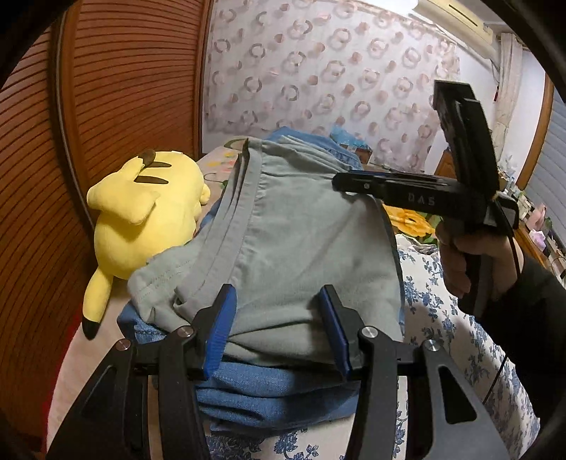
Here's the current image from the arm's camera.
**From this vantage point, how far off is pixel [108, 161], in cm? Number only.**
42.0

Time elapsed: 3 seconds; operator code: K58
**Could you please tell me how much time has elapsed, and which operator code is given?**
The elapsed time is 3 seconds and the operator code is K58.

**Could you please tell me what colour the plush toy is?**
The plush toy is yellow.

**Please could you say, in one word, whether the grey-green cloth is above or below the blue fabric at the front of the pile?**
Above

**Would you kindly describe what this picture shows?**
A gripper faces a heap of fabric in a room with a plush toy, a patterned sheet and brown slatted wood, while a hand holds a black device on the right.

